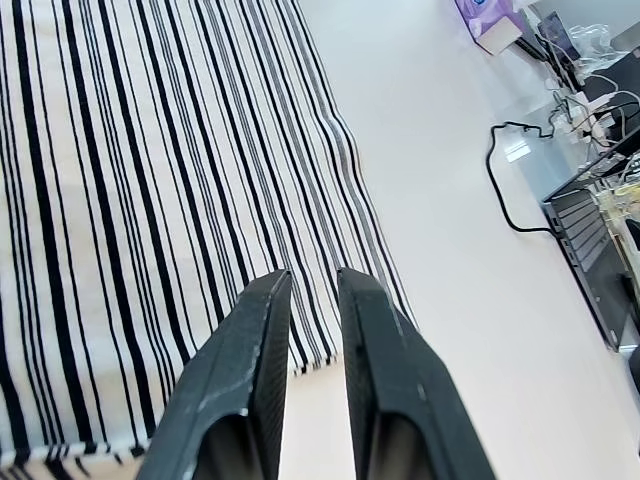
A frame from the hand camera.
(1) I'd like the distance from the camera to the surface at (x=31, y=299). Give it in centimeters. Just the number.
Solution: 10.9
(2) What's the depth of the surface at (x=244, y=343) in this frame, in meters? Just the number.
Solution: 0.063
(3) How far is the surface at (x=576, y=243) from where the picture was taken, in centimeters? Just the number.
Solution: 53.5
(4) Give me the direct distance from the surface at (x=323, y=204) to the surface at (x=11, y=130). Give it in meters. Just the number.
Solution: 0.154
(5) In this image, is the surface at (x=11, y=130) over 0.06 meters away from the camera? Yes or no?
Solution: Yes.
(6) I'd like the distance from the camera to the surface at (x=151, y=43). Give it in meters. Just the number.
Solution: 0.168
